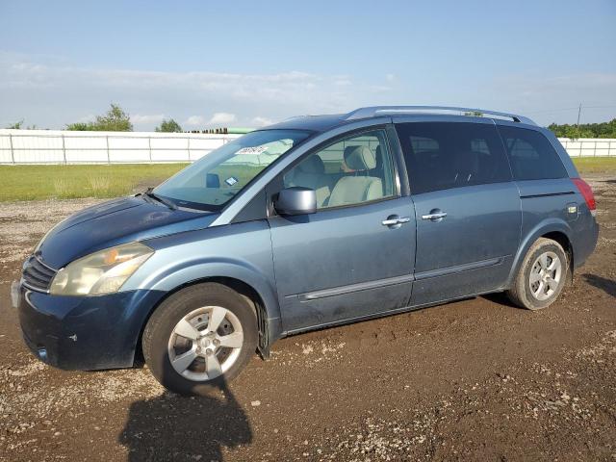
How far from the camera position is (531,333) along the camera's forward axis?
14.1 ft

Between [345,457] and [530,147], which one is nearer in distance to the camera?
[345,457]

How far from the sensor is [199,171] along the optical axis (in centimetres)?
427

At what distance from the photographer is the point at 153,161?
130ft

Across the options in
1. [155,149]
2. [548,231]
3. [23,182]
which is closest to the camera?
[548,231]

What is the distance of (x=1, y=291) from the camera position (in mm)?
5254

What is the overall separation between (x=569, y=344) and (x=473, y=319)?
0.84 metres

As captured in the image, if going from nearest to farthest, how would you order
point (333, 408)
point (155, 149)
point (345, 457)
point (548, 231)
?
point (345, 457)
point (333, 408)
point (548, 231)
point (155, 149)

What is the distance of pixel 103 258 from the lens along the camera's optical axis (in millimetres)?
3027

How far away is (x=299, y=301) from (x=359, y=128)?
1447 millimetres

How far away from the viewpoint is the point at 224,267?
317 centimetres

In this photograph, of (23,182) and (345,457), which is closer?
(345,457)

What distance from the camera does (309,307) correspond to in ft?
11.7

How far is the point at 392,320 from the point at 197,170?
2.24 metres

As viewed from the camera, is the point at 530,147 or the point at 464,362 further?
the point at 530,147

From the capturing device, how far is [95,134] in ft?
120

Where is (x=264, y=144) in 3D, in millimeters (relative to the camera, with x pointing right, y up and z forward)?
(-359, 705, 4016)

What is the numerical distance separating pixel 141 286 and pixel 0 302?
2.87m

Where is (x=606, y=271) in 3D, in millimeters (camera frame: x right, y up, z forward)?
(3794, -519, 6227)

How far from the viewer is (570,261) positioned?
196 inches

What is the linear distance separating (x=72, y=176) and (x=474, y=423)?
23391 mm

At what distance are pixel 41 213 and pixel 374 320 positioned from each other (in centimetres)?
902

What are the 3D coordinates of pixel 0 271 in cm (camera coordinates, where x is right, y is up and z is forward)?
(-374, -50, 597)
